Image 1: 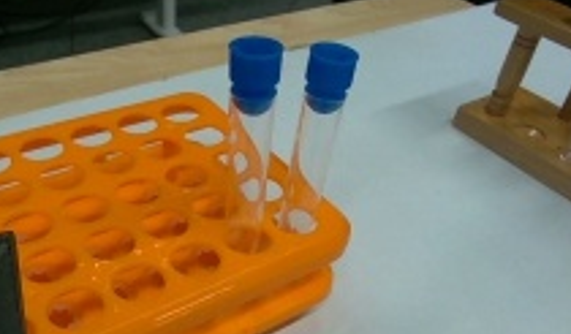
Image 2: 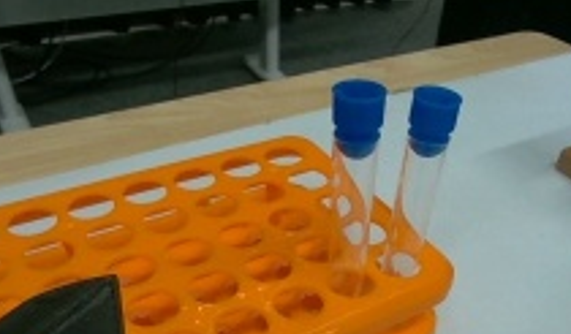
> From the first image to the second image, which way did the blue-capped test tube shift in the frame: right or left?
right
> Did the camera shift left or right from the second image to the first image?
right
